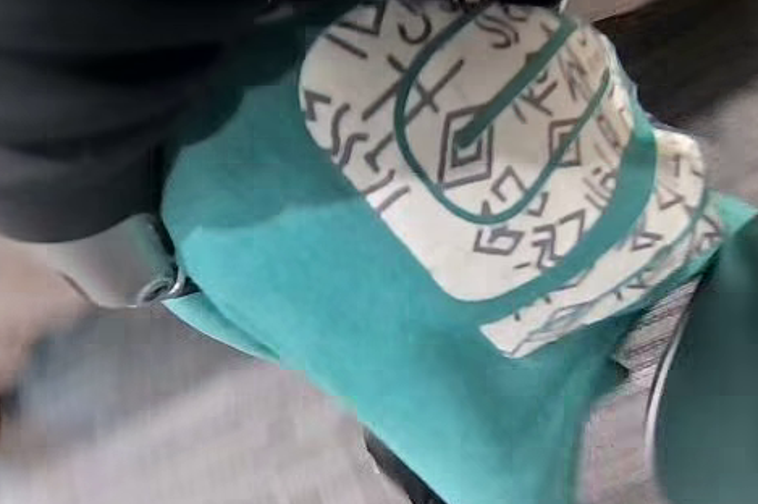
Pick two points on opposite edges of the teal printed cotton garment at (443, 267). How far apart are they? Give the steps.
Physical size: about 8.0 cm
Edge pixels: (341, 400), (613, 50)
Size in the image = sqrt((613 - 341)^2 + (400 - 50)^2) = 443 px
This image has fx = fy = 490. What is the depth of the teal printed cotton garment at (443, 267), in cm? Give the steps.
Distance = focal length * physical size / size in the image = 490 * 8.0 / 443 = 8.8 cm
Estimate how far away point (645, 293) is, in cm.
9.9
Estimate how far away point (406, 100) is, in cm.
8.5
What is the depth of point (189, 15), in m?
0.057
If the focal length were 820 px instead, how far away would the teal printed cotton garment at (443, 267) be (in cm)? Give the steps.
Distance = focal length * physical size / size in the image = 820 * 8.0 / 443 = 14.8 cm
